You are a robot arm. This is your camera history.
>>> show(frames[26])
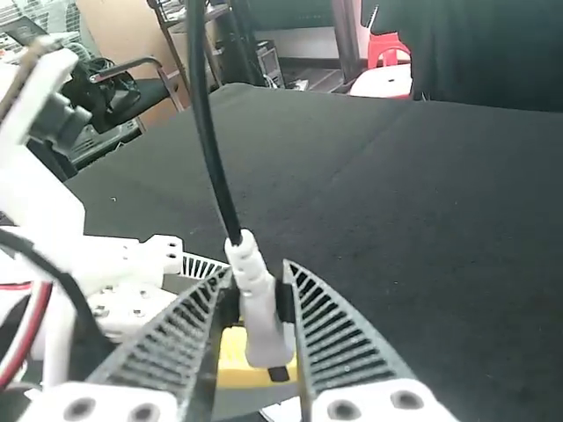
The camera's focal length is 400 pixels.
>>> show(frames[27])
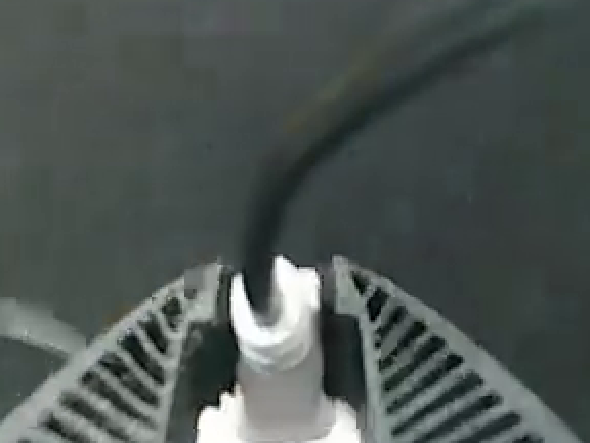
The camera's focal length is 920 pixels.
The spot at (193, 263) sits 24.9 centimeters from the camera.
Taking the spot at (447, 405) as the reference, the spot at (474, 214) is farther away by 12.7 centimeters.
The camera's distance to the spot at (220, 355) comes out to 12.4 centimeters.
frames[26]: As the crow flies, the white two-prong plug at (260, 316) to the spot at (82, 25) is 217.0 centimeters.
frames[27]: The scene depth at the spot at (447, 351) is 10.9 centimeters.
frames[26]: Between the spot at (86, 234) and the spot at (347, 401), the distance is 40.9 centimeters.
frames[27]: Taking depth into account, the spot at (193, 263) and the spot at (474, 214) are 7.6 centimeters apart.
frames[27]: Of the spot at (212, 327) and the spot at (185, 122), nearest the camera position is the spot at (212, 327).
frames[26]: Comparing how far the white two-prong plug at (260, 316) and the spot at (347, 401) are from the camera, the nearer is the spot at (347, 401).
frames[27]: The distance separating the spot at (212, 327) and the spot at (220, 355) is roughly 0.5 centimeters.
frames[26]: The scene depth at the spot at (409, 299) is 26.7 centimeters.
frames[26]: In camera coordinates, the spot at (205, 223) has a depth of 37.8 centimeters.
